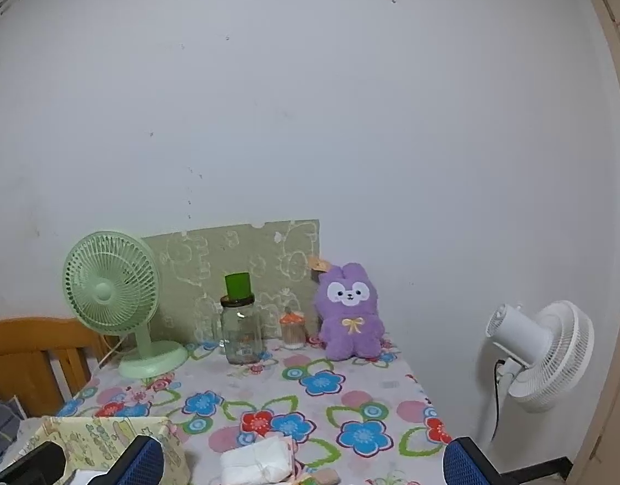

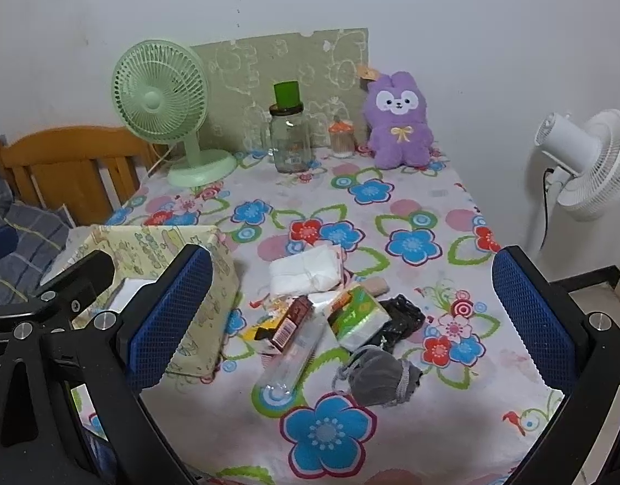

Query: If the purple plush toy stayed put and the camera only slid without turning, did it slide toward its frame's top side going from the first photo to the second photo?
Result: No
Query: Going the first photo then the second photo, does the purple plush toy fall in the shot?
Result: No
